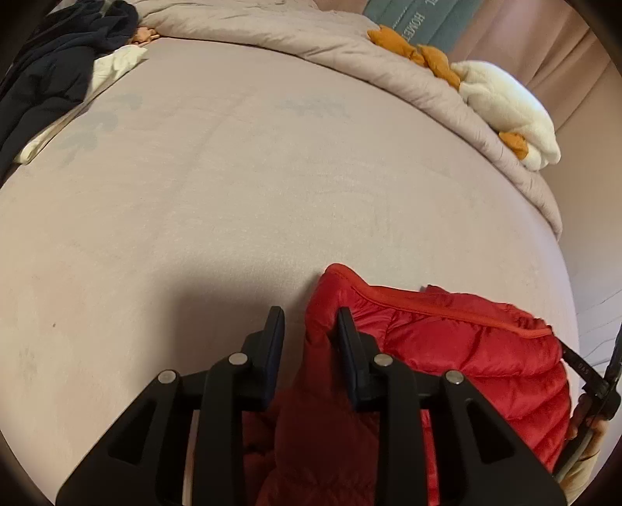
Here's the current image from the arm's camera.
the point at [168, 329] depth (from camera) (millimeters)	121
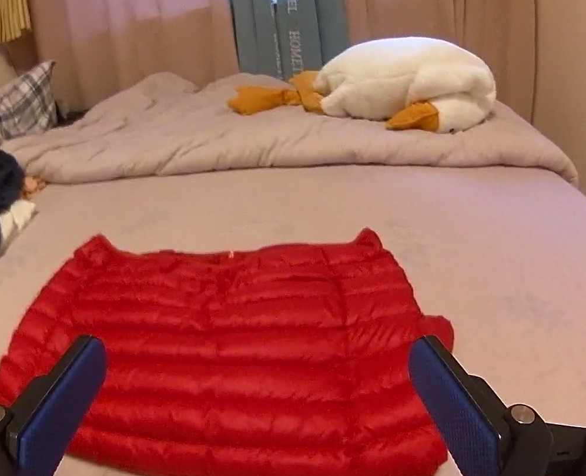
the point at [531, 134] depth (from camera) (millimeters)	741
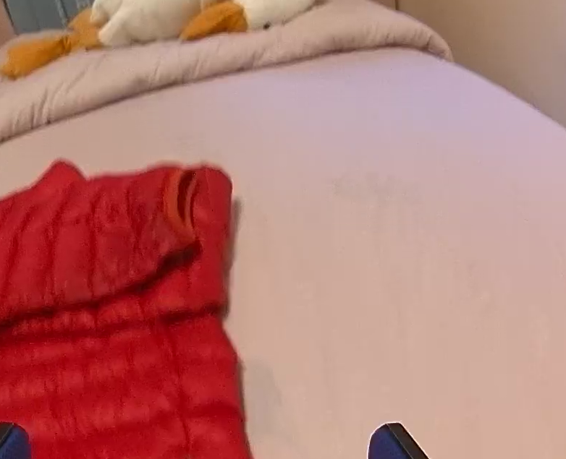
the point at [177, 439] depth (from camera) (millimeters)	207
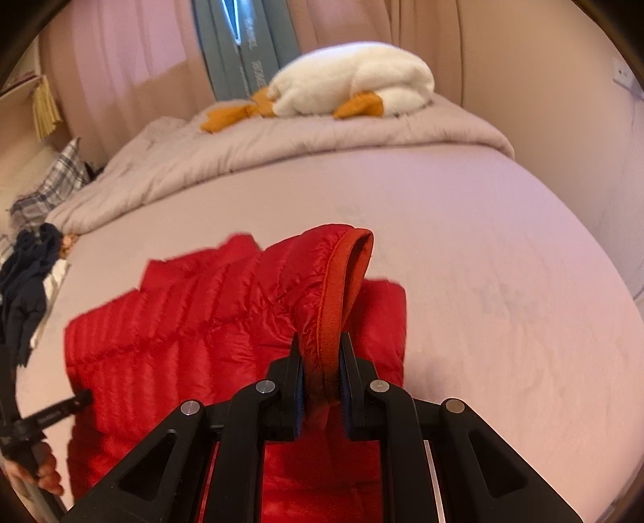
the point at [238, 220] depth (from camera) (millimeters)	398
